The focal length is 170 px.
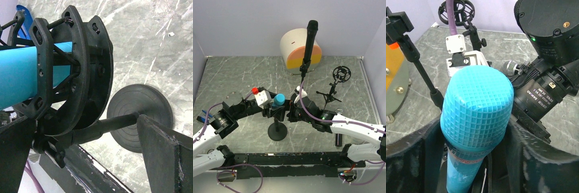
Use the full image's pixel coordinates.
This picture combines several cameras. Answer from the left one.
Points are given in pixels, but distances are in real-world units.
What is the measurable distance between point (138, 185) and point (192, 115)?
0.471 feet

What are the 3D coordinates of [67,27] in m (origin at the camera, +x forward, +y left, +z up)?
(0.108, 0.018, 0.043)

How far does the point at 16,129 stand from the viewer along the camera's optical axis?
0.112 metres

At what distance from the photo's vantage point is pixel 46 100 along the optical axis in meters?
0.100

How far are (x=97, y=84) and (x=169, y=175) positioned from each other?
0.067 metres

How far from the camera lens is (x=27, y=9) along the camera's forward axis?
50.0cm

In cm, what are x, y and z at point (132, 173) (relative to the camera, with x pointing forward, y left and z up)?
(29.4, -6.1, -12.9)

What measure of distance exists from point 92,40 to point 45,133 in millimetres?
75

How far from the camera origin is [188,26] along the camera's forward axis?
241mm

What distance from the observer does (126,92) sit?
289 millimetres

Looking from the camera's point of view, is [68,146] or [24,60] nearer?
[24,60]

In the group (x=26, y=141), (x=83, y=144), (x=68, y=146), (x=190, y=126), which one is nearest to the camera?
(x=26, y=141)

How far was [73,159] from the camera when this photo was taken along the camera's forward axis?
0.381 meters

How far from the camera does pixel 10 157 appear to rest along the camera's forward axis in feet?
0.339

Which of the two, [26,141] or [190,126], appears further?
[190,126]

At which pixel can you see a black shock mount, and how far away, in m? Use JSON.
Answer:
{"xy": [80, 72], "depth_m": 0.105}

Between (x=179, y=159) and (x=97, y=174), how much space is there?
29.2 centimetres

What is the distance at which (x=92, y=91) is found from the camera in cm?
12.0
